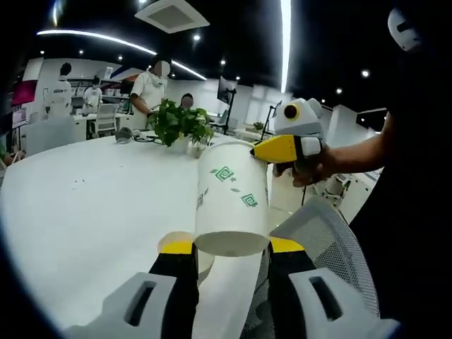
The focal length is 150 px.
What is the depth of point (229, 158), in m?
0.119
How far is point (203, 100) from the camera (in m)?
5.621
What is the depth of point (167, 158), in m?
0.744
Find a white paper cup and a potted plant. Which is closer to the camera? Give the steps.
White paper cup: at (233, 203), depth ≈ 9.6 cm
Potted plant: at (176, 125), depth ≈ 71.2 cm
Comparison: 9.6 < 71.2
Closer: white paper cup
